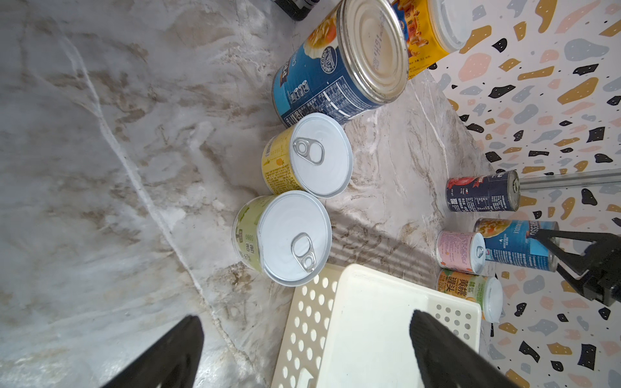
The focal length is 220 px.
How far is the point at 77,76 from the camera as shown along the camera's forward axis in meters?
0.15

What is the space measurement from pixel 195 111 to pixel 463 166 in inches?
23.85

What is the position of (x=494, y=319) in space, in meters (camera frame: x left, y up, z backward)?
(-0.332, -0.193, -0.384)

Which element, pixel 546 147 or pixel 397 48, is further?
pixel 546 147

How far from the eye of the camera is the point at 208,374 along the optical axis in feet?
0.64

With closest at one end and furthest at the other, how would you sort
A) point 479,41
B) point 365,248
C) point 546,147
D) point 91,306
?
point 91,306 → point 365,248 → point 479,41 → point 546,147

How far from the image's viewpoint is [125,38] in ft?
0.56

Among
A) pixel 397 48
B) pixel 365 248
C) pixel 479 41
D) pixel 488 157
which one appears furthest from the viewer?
pixel 488 157

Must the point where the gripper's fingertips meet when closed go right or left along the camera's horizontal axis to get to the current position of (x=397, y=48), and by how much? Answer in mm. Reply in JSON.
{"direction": "right", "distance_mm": 80}

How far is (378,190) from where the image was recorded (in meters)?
0.34

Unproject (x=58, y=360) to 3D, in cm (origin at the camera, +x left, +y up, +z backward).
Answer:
(16.5, -9.8, -14.4)

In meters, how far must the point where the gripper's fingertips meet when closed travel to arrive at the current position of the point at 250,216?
0.11

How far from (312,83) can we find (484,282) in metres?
0.44

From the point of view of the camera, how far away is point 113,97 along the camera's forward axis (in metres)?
0.16

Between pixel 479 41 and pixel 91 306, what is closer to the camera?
pixel 91 306

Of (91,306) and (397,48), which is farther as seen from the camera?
(397,48)

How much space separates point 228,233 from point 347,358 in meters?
0.23

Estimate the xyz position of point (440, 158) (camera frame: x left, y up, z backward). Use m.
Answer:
(-0.289, 0.088, -0.472)

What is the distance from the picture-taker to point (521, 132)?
563 millimetres

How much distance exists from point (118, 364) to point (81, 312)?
0.05m

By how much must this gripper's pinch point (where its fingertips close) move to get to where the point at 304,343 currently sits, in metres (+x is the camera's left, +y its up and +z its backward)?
(0.002, -0.075, -0.111)

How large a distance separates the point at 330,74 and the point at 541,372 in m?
0.89

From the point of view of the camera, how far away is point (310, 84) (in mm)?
190

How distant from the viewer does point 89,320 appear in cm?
15.3

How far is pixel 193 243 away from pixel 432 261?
1.428ft

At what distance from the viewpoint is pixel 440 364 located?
0.08m

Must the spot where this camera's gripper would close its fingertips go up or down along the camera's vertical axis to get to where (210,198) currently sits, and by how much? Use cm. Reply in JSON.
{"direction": "up", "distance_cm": 5.3}
